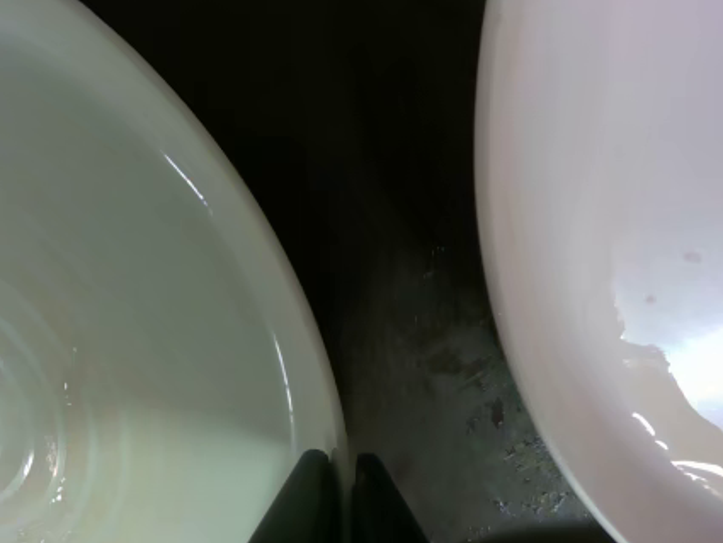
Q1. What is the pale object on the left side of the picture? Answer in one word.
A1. Dish

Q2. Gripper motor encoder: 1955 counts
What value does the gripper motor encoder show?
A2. The gripper motor encoder reads 1955 counts.

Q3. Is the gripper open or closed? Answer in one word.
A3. Closed

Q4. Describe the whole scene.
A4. Two shiny, pale dishes sit on either side of the view, both cut off by the edges of the photo. Between them is a dark, worn-looking surface with some speckles and patches. The black tips of a gripper show at the bottom, at the rim of the left dish.

Q5. Given 20 centimeters, is the spot at 92,155 nearer the camera than that? Return a boolean.
A5. True

Q6. Who's closer to the camera, the spot at 473,50 or the spot at 92,446?
A6. The spot at 473,50

Q7. Quick one: depth of the spot seen at 412,280?
A7. 10.0 centimeters

Q8. Need the farther of the spot at 68,118 and the spot at 111,537 from the camera.
A8. The spot at 111,537

